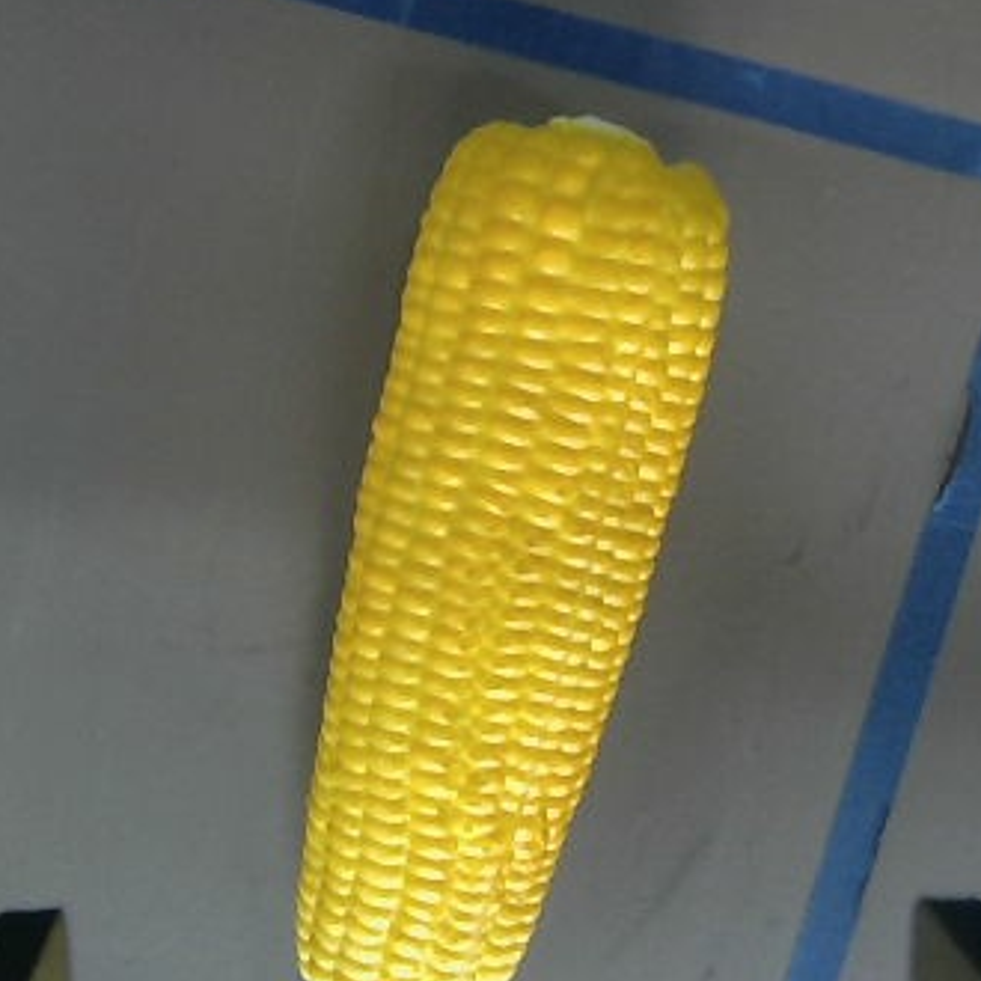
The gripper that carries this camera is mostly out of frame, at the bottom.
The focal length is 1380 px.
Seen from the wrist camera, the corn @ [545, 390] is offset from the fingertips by 0.014 metres to the right.
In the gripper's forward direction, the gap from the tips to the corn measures 0.053 metres.
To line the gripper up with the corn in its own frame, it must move 0.060 metres up.
